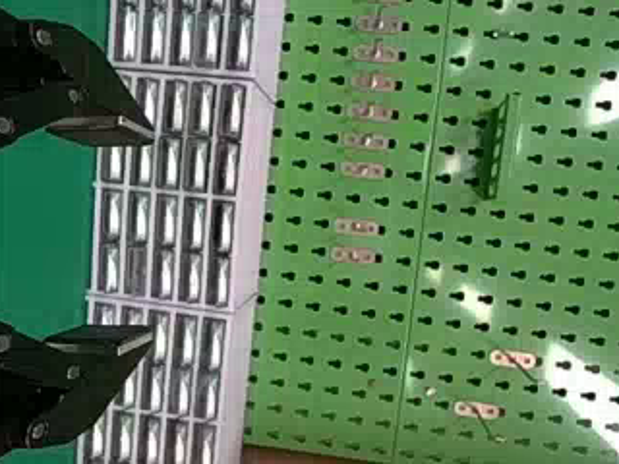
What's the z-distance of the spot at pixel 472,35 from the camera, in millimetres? 692 millimetres
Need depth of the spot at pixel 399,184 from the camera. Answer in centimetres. 72.2 centimetres
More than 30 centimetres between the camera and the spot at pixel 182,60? yes
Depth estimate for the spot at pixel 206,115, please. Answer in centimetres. 58.7 centimetres
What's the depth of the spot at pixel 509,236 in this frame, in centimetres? 70.4 centimetres
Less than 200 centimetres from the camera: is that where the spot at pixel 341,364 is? yes
